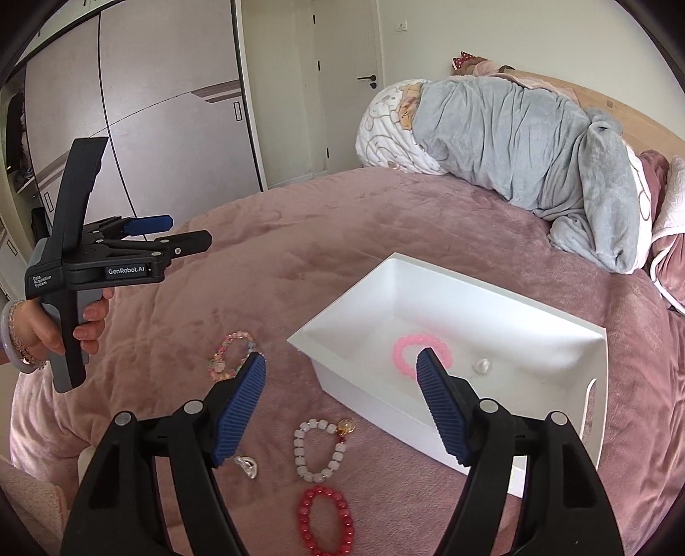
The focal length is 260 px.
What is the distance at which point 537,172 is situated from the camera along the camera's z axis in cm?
54.8

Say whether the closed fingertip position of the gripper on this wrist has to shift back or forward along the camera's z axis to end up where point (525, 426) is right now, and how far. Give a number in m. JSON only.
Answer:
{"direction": "back", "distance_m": 0.066}

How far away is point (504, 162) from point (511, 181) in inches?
2.52

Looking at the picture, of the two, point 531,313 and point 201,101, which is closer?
point 531,313

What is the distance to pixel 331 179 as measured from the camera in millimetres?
773

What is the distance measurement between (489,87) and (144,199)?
6.156 feet

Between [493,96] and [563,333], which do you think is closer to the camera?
[563,333]

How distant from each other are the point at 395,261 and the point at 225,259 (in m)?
0.351

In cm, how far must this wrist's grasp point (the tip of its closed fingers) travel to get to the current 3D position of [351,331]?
18.1

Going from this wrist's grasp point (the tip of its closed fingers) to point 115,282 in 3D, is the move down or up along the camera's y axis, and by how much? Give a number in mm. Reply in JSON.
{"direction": "up", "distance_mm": 38}

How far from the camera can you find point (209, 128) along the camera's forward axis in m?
1.303

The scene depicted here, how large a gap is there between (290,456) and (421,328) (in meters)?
0.235

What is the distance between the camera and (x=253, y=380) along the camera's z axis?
98 millimetres

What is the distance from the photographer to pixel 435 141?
726 millimetres

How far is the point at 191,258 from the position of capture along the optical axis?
0.510m

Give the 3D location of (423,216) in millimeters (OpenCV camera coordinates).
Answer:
(199, -167, 614)

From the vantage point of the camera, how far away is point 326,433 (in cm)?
24.5

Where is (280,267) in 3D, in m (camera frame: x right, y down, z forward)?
(-0.113, -0.030, 0.474)

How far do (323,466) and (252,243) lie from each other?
457mm

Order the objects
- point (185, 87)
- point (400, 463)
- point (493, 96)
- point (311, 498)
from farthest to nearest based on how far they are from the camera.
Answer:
point (185, 87), point (493, 96), point (400, 463), point (311, 498)

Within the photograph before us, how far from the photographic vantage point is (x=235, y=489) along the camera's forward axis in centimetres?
19.3

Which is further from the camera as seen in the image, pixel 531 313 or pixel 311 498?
pixel 531 313

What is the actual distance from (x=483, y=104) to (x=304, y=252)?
72.5 cm

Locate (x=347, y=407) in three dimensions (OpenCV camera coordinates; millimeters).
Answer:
(6, 135, 267)

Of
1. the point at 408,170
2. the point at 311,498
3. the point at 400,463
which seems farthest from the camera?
the point at 408,170

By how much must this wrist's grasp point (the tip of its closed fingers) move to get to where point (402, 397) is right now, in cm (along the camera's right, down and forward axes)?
(4.2, 4.5, 4.3)

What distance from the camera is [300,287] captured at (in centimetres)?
43.5
